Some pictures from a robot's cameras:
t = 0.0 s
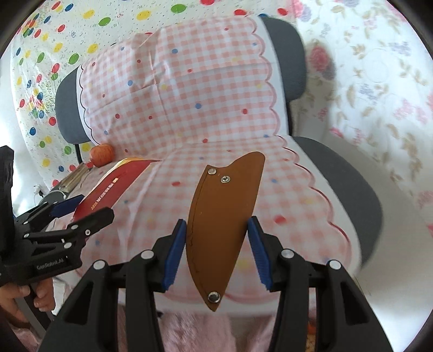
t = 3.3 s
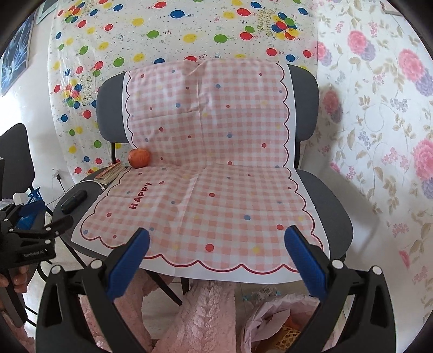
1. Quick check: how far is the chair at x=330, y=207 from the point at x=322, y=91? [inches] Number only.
22.8
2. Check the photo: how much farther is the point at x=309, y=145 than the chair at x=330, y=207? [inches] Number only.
17.3
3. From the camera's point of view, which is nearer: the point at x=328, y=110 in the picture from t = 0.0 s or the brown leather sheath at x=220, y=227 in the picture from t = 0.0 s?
brown leather sheath at x=220, y=227 in the picture from t = 0.0 s
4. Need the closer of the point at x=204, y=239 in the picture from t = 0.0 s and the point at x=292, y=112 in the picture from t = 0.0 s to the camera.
point at x=204, y=239 in the picture from t = 0.0 s
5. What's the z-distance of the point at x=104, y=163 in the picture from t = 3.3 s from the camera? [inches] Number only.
29.3
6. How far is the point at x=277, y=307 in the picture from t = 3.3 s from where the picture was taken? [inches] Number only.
13.6
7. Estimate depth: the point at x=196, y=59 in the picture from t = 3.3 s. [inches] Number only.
20.7
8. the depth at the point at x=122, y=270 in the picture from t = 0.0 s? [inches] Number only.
2.6
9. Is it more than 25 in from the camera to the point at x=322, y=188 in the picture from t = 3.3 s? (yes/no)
no
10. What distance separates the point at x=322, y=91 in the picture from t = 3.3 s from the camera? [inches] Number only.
22.8
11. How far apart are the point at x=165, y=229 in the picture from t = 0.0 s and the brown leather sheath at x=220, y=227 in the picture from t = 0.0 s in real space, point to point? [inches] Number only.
4.5
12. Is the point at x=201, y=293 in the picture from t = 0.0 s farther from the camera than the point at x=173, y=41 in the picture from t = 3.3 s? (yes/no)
no
